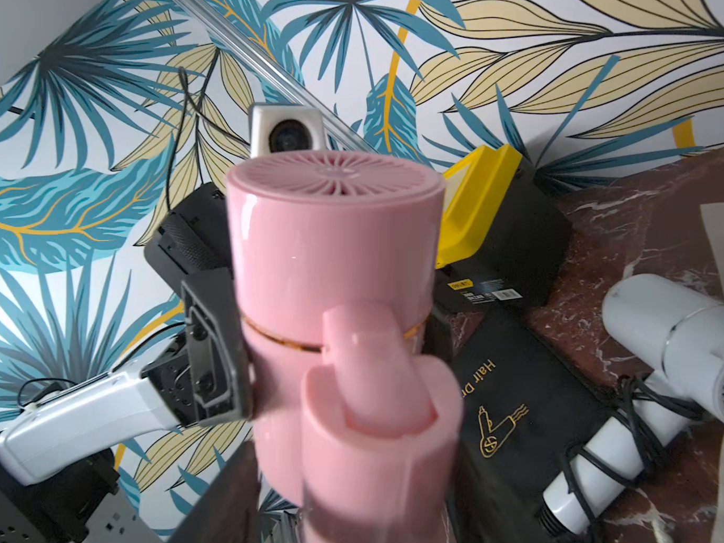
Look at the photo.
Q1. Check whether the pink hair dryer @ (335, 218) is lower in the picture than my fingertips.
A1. Nope

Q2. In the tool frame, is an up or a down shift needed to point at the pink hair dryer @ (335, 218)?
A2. Up

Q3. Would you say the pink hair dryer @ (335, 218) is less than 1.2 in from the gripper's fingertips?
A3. Nope

